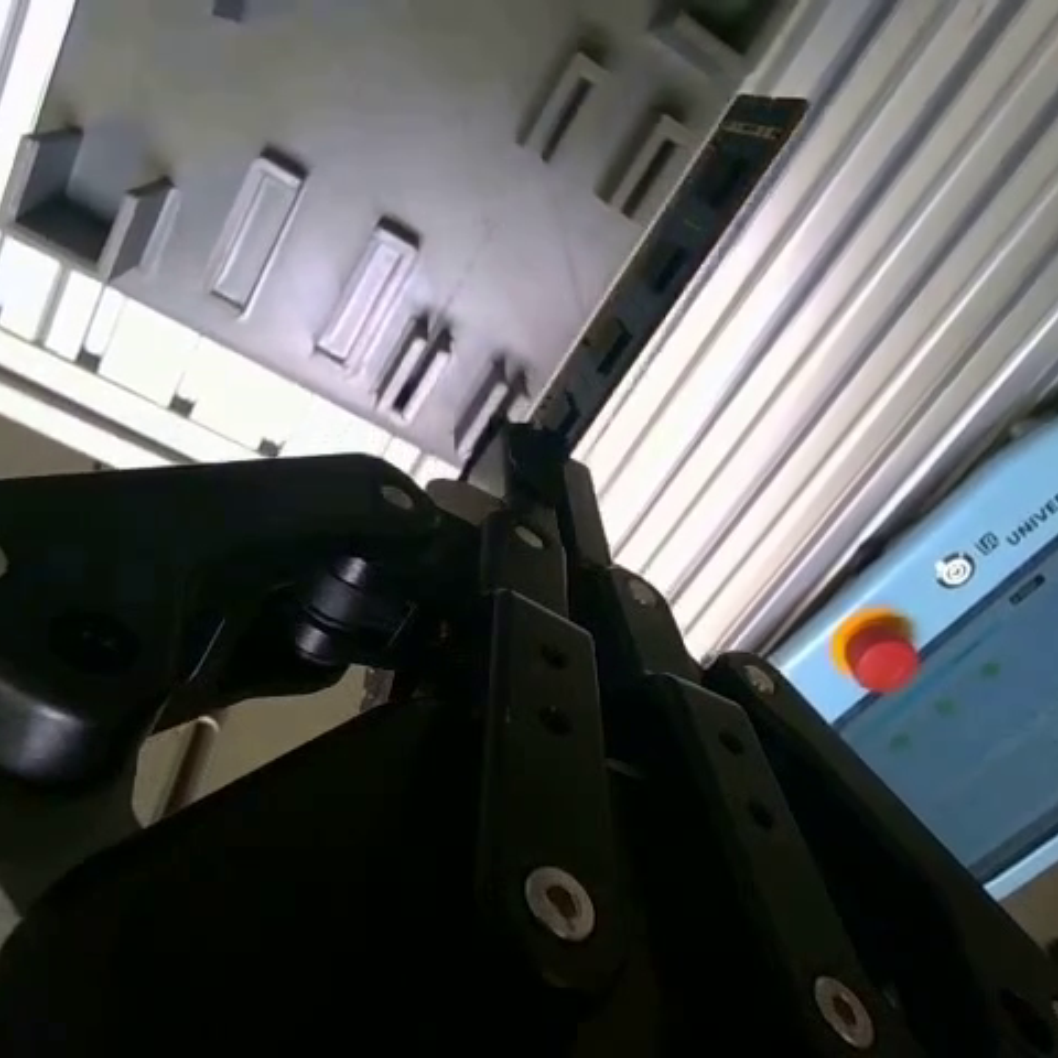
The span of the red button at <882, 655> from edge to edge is 2.8 cm.
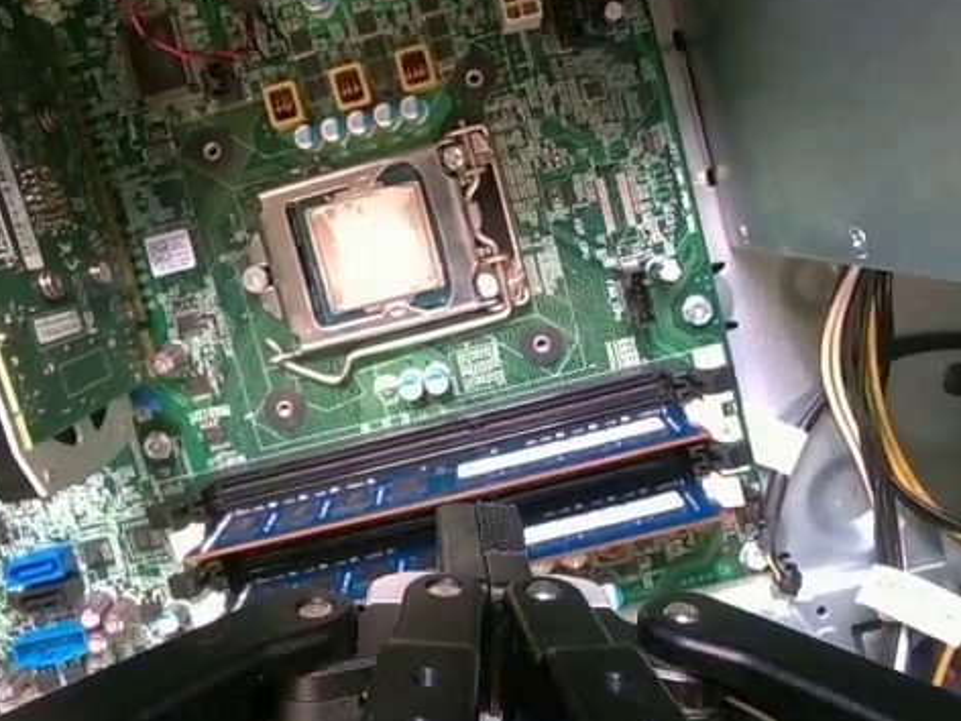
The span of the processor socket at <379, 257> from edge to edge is 5.1 cm.
